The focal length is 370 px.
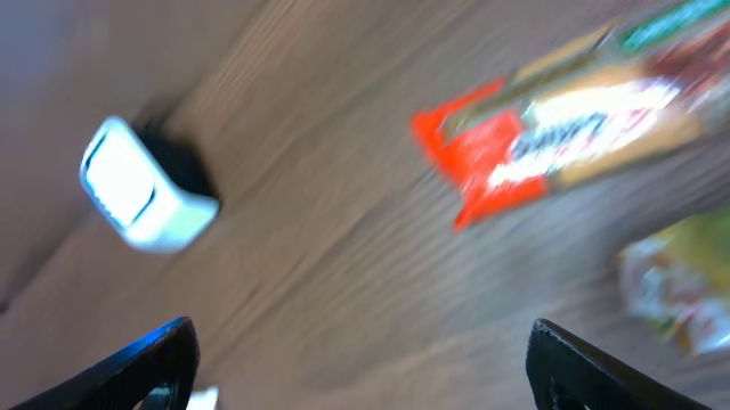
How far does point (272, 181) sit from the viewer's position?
0.369m

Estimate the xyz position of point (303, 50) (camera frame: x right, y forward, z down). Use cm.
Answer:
(-5.5, 35.3, -14.6)

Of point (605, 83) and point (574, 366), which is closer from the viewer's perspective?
point (574, 366)

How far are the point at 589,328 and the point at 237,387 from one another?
0.335 meters

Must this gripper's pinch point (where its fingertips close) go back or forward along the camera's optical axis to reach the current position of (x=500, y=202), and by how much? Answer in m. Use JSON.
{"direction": "forward", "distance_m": 0.142}

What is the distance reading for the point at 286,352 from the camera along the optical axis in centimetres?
35.4

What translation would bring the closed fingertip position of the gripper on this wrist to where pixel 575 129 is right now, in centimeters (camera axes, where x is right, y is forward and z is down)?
(11.9, 10.9, -7.6)

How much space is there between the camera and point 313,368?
0.337m

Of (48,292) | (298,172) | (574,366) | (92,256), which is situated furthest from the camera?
(48,292)

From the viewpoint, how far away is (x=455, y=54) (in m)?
0.278

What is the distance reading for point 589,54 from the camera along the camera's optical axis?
0.210m

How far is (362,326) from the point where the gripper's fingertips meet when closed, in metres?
0.229

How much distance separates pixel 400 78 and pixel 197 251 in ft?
0.979

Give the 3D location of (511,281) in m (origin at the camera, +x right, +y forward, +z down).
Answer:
(0.103, 0.254, 0.054)

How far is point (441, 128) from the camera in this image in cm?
25.5

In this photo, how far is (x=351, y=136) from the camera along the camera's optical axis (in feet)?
1.061

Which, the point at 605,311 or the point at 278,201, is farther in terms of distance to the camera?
the point at 278,201

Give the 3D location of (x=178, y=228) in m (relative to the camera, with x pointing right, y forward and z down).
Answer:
(-0.199, 0.401, 0.027)

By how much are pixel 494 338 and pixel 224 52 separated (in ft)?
1.285

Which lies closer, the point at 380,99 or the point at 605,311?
the point at 605,311

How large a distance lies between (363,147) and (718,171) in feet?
0.748

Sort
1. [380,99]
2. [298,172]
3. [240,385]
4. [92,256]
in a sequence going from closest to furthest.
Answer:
1. [380,99]
2. [298,172]
3. [240,385]
4. [92,256]

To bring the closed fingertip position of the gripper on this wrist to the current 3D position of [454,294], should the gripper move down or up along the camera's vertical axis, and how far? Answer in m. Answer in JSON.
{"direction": "down", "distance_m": 0.033}

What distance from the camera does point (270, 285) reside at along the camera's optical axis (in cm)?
36.6

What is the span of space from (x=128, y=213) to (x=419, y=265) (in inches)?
11.91

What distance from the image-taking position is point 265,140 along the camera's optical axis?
14.78 inches

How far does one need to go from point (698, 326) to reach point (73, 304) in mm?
744
